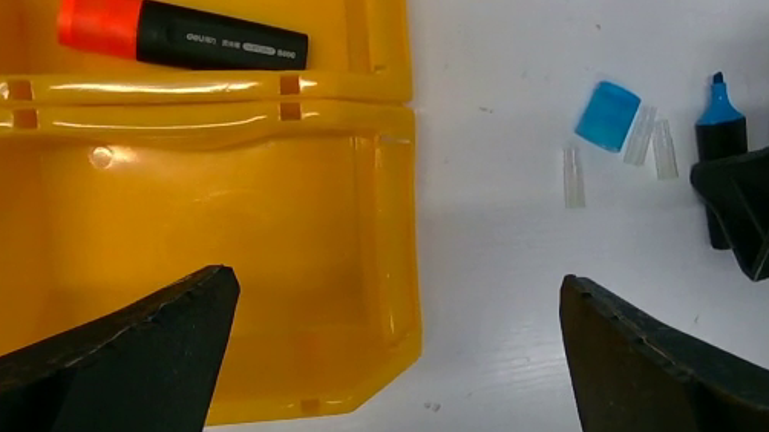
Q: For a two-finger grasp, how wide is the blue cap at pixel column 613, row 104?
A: Around 26 mm.
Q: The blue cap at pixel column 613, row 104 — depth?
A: Around 323 mm.
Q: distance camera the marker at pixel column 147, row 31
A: Around 257 mm.
